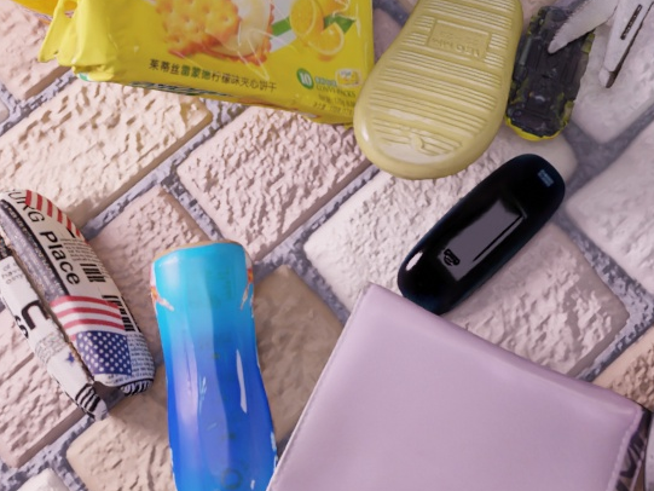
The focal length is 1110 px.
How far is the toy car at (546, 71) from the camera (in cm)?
77.8
